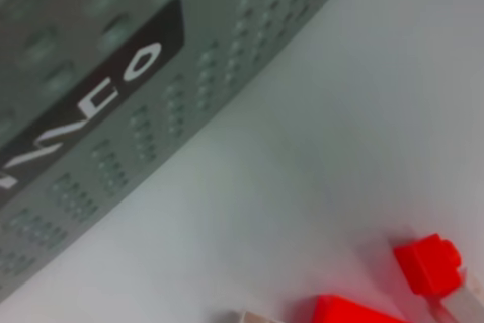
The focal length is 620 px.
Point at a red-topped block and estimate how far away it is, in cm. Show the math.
Pixel: (452, 287)
Edges: (419, 239), (446, 294)
Apparent size = √((446 − 419)² + (294 − 239)²) = 61 px
Physical size ≈ 1.7 cm
Depth = focal length × physical size ÷ apparent size = 620 × 1.7 ÷ 61 = 17.3 cm
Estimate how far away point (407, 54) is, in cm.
20.9
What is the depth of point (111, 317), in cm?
18.9
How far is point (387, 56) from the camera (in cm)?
20.9
